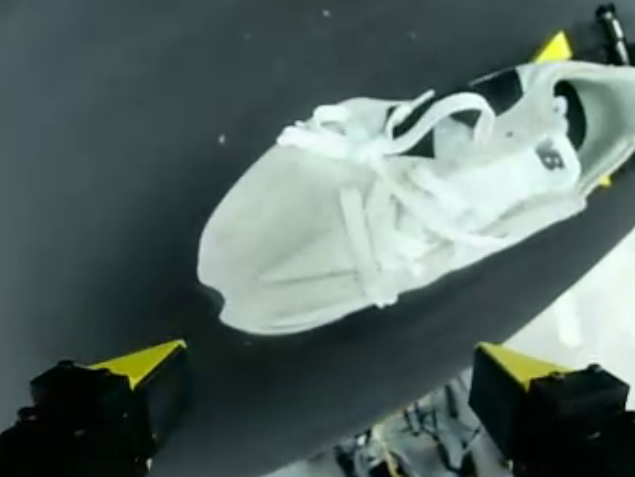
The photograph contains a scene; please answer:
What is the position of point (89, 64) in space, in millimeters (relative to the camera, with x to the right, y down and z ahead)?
(-146, -106, 204)

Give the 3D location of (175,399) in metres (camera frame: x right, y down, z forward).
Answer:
(-0.040, 0.046, 0.102)

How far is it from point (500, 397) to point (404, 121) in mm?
139

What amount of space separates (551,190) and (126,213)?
0.786ft

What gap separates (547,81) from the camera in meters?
0.171

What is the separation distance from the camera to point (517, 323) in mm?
299

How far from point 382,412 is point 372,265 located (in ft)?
0.550

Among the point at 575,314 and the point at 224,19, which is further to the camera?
the point at 575,314

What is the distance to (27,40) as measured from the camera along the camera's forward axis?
189 mm

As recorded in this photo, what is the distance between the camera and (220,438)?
10.35 inches

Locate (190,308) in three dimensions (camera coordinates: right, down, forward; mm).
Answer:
(-81, 46, 243)

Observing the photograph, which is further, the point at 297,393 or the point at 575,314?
the point at 575,314

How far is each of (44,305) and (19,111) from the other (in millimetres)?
130

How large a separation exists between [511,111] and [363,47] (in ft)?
0.373

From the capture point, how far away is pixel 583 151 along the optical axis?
231 mm

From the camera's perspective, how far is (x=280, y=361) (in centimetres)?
26.1

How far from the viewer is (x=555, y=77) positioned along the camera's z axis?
0.573 ft

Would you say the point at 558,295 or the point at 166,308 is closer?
the point at 166,308

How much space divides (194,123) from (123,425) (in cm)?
19.0

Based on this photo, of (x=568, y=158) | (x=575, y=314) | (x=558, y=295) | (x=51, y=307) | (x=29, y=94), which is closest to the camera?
(x=568, y=158)

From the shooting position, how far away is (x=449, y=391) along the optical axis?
99.5 cm

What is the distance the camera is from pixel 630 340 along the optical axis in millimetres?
1398

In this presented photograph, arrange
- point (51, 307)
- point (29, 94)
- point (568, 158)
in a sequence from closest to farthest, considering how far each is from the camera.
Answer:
point (568, 158) < point (29, 94) < point (51, 307)
